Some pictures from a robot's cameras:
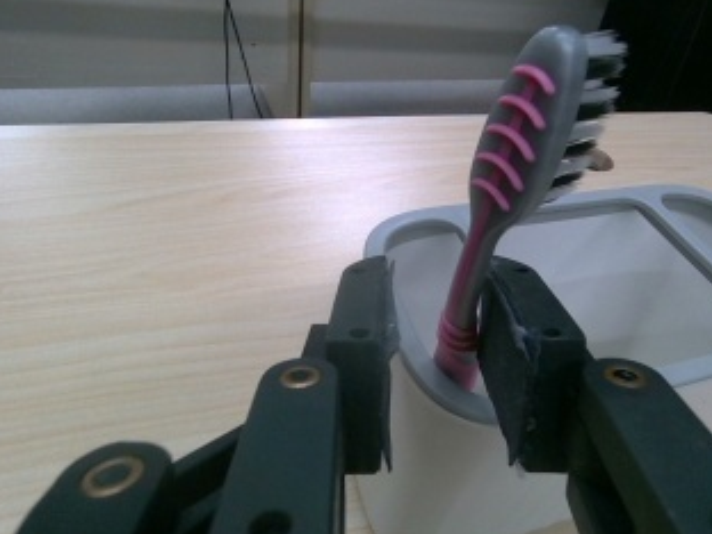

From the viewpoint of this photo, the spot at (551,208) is 17.0 cm away.
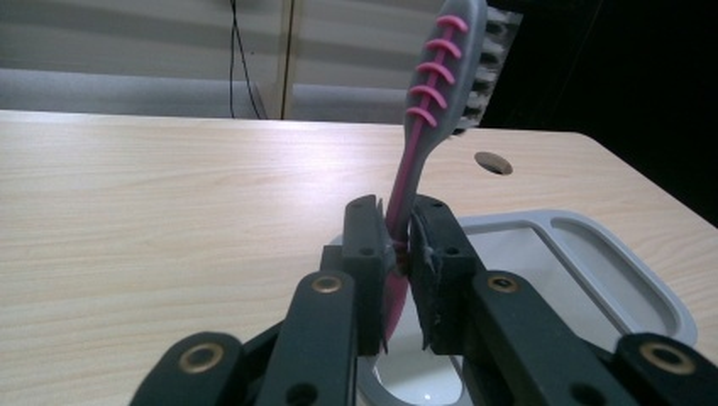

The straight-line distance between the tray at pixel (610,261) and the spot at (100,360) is 26.7 cm.
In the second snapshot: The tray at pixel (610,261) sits 17.8 cm from the camera.
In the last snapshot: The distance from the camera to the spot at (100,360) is 19.4 cm.
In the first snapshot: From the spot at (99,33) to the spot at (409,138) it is 113.5 cm.
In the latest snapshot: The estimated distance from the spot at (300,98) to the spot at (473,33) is 157.3 cm.
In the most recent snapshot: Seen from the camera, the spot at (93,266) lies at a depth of 23.5 cm.
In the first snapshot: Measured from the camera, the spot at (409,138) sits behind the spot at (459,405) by 34.1 cm.
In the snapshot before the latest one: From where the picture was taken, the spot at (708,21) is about 116.1 cm away.
